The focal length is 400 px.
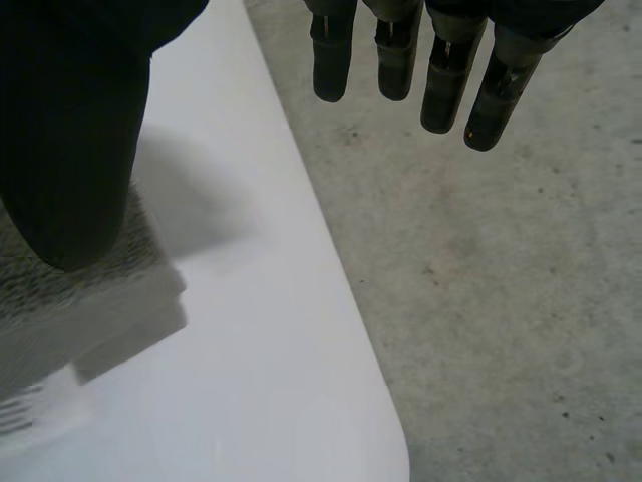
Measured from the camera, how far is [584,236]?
18.34 inches

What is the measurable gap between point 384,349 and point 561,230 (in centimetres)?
27.3

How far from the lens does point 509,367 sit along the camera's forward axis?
51.7cm

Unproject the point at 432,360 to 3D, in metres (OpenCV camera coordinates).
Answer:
(0.158, 0.169, 0.542)

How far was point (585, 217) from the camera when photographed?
1.516 feet

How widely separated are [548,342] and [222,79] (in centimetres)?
49.9

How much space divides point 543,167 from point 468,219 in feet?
0.34

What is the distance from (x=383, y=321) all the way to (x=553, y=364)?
0.22 meters

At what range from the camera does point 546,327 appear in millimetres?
496

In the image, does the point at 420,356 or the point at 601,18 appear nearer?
the point at 601,18

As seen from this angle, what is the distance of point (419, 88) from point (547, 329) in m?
0.34

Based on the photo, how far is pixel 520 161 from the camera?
469 mm

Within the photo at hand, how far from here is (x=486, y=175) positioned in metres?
0.48

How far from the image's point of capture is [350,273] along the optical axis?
54.7 centimetres

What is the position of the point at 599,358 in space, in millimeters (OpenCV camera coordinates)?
(349, 150, 485)

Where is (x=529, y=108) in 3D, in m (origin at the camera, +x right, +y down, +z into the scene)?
(0.247, -0.150, 0.457)

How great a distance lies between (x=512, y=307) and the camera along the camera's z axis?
0.50 meters

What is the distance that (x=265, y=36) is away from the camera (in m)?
0.52

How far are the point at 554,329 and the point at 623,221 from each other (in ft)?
0.50
